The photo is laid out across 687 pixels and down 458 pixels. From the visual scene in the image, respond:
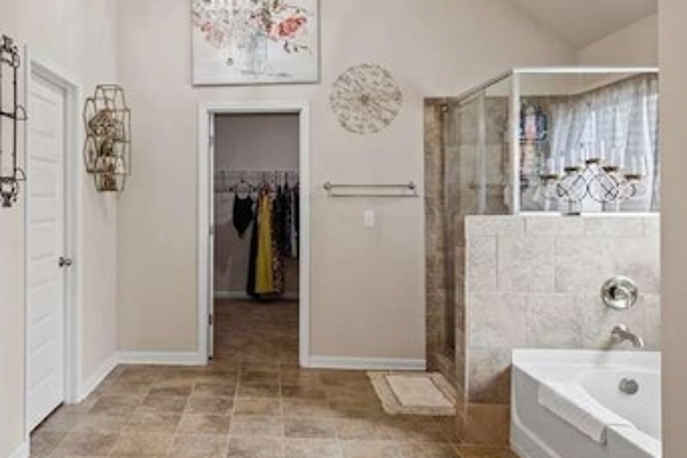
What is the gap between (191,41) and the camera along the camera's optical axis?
4235 mm

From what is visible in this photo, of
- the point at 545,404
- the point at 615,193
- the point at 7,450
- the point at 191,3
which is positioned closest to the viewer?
the point at 7,450

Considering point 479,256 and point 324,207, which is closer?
point 479,256

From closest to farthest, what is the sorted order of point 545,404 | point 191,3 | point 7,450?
point 7,450 → point 545,404 → point 191,3

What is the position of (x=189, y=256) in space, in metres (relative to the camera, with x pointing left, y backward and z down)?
(1.27, -4.31, 0.22)

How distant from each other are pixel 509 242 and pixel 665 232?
1584 millimetres

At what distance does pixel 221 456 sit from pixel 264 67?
292 centimetres

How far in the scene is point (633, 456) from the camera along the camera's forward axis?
2316 mm

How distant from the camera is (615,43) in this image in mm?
4255

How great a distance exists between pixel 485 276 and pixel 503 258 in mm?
138

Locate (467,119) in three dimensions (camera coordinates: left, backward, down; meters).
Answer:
(-0.86, -4.25, -0.81)

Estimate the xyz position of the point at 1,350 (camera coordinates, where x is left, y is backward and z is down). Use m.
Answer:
(1.58, -2.28, 0.57)

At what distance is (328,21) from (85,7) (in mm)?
1890

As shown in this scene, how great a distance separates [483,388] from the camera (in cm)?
329

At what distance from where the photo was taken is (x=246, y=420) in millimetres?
3293

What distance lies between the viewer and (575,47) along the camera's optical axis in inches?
183

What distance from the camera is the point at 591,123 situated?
3.63m

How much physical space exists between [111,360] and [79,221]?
4.36 ft

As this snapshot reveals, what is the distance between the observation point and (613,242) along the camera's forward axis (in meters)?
3.28

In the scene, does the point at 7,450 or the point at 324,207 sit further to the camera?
the point at 324,207

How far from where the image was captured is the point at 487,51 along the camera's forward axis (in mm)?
4567

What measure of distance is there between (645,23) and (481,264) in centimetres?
201

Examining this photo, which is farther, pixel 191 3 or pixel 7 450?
pixel 191 3
